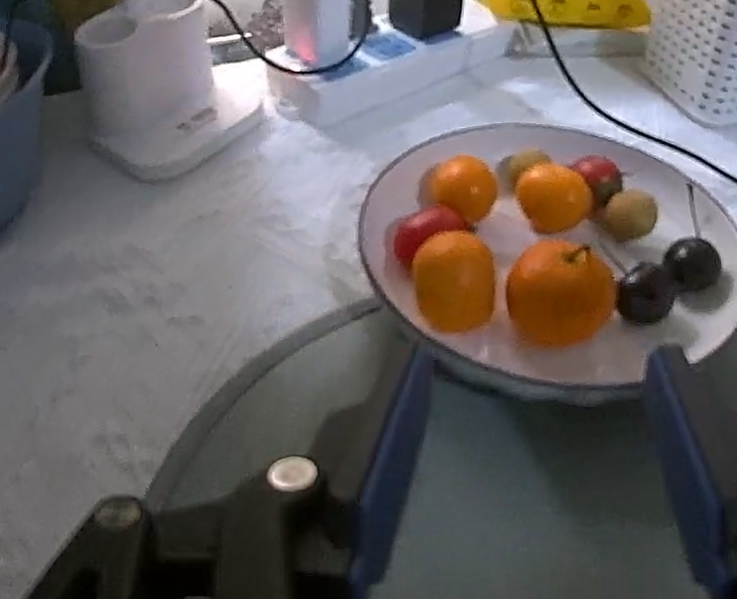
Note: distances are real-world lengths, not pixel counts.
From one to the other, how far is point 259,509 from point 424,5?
1.191ft

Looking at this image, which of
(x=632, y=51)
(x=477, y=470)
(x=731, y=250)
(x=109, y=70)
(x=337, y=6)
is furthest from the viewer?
(x=632, y=51)

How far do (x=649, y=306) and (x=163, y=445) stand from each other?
20.1 centimetres

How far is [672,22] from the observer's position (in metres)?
0.356

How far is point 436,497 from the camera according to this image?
0.207 meters

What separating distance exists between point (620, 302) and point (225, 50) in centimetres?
34.6

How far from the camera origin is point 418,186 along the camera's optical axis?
0.945 feet

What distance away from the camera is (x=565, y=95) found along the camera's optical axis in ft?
1.267

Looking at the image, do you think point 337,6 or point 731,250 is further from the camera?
point 337,6

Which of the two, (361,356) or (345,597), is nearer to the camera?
(345,597)

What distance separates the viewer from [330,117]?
1.186ft

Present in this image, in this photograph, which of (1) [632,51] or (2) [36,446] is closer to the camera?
(2) [36,446]

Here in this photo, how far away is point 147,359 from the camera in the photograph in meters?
0.249

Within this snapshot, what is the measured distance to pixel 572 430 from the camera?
0.723 ft

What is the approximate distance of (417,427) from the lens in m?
0.104

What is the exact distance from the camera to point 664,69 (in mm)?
380

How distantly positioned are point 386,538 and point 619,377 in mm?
162

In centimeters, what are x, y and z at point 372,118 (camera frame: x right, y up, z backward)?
(0.0, 11.2, -37.0)

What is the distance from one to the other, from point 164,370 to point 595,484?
0.175 metres

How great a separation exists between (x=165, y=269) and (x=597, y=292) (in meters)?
0.196

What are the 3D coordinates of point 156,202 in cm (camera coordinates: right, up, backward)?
(-11.7, 4.8, -31.6)

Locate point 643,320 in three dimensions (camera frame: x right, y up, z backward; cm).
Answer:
(11.2, -1.1, -23.5)

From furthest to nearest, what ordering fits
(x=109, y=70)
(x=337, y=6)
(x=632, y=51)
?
(x=632, y=51) → (x=337, y=6) → (x=109, y=70)
